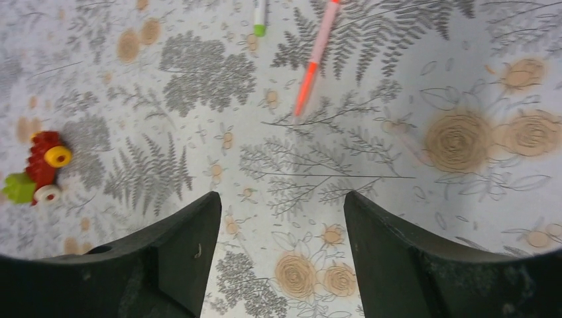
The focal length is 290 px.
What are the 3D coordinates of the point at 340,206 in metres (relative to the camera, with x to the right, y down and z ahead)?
(0.047, 0.037, 0.238)

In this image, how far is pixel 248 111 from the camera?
27.4 cm

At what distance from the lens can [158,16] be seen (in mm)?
322

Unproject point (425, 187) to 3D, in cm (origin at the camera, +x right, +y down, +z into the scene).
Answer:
(10.4, 1.8, 21.0)

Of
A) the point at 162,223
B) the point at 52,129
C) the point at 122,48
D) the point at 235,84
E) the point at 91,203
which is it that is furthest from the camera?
the point at 52,129

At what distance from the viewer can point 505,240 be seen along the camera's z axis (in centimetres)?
19.0

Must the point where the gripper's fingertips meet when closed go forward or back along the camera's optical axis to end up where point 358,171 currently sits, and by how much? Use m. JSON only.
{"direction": "forward", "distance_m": 0.082}

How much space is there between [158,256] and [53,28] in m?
0.51

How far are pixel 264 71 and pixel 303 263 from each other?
0.582ft

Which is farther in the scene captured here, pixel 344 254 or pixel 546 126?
pixel 344 254

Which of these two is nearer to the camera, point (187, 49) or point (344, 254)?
point (344, 254)

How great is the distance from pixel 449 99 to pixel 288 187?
14.3 centimetres

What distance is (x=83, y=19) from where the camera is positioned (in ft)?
1.26

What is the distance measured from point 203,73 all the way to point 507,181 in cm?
27.6

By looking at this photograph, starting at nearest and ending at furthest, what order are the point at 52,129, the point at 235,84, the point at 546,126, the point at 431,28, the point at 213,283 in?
1. the point at 546,126
2. the point at 431,28
3. the point at 235,84
4. the point at 213,283
5. the point at 52,129

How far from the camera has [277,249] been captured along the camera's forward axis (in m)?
0.27

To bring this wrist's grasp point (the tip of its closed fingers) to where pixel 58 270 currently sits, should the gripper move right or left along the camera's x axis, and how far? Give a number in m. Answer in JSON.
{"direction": "left", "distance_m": 0.035}

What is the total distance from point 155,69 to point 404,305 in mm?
341

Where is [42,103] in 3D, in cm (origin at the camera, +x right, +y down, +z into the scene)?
(-37.0, -9.1, 43.5)

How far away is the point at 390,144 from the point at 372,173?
27 millimetres

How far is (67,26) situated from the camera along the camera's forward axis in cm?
39.9

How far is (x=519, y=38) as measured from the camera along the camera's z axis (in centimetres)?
18.3

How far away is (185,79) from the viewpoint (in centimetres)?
30.7

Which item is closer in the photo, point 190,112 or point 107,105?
point 190,112

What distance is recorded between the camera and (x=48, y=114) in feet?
1.41

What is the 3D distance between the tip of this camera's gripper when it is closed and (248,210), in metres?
0.14

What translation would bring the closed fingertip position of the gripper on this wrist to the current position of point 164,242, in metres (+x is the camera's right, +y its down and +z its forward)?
(-0.033, 0.005, -0.067)
